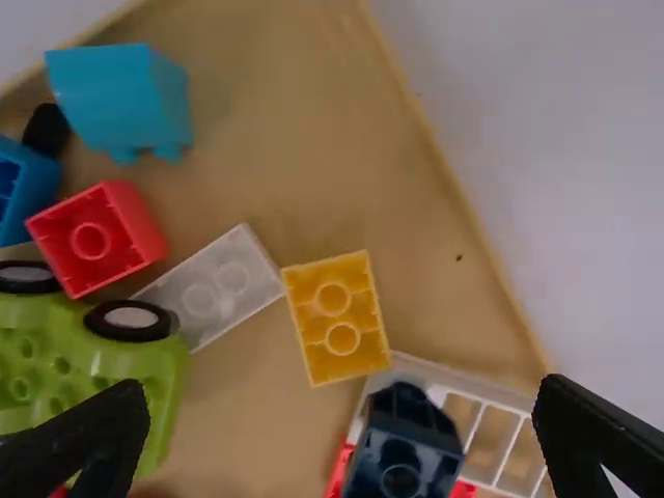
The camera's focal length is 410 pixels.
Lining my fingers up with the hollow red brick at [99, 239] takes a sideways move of 9cm left.
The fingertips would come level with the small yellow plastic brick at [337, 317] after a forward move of 5cm.
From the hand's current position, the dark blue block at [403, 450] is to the right.
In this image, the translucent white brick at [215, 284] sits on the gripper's left.
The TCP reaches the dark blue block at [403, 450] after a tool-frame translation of 2cm right, 4cm down and 2cm forward.
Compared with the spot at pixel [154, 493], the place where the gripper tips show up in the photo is higher.
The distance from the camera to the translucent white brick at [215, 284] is 16cm.
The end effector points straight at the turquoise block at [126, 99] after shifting 7cm left and 6cm up.
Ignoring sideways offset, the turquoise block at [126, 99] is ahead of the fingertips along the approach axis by 6cm.
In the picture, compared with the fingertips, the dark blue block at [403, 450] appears lower.
